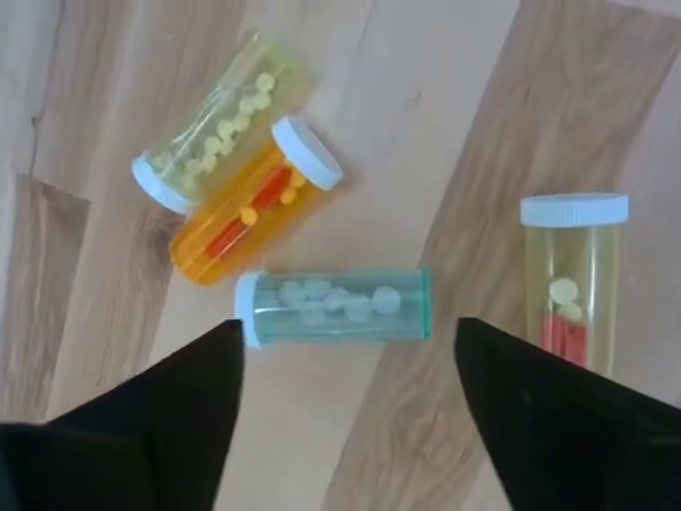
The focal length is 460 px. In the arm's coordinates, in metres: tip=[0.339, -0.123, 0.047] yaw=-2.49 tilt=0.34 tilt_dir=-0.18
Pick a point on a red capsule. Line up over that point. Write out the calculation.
Red capsule: pixel (575, 342)
Spot straight below the gripper: (373, 307)
Offset right in the image ≈ 0.063 m
Offset up in the image ≈ -0.010 m
Image right, in the arm's axes = (cos(yaw), sin(yaw)) = (cos(-2.49), sin(-2.49)) = (-0.795, -0.606)
Image up, in the arm's axes = (-sin(yaw), cos(yaw)) = (0.606, -0.795)
Move = offset right × image right + offset up × image up = 0.063 × (-0.795, -0.606) + (-0.010) × (0.606, -0.795) = (-0.056, -0.030) m
New position = tip + move = (0.339, -0.123) + (-0.056, -0.030) = (0.283, -0.153) m
Length of the move = √((-0.056)² + (-0.030)²) = 0.064 m
Lined up to begin with (within 0.02 m)? 0.064 ≥ 0.02, so no
